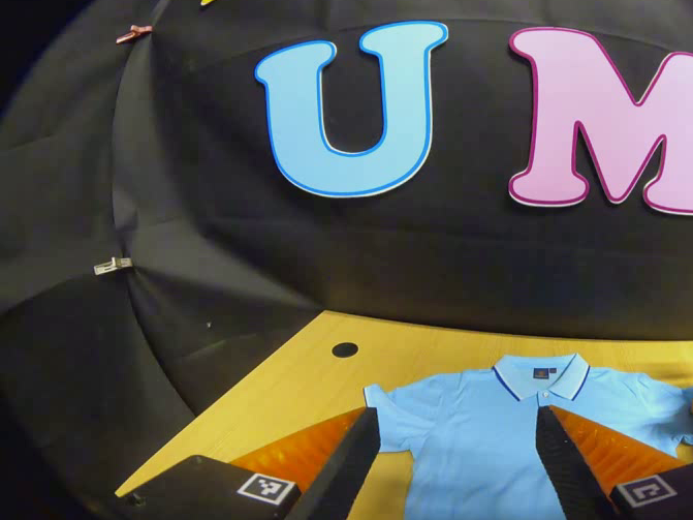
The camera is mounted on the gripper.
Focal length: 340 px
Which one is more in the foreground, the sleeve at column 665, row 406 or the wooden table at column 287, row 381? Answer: The sleeve is the nearer one.
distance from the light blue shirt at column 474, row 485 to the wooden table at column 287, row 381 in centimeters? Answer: 37.4 cm
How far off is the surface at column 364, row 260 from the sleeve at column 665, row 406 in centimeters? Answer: Best guess: 59.9 cm.
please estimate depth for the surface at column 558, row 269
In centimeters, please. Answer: Depth: 44.8 cm.
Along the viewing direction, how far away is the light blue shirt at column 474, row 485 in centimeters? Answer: About 29.3 cm.
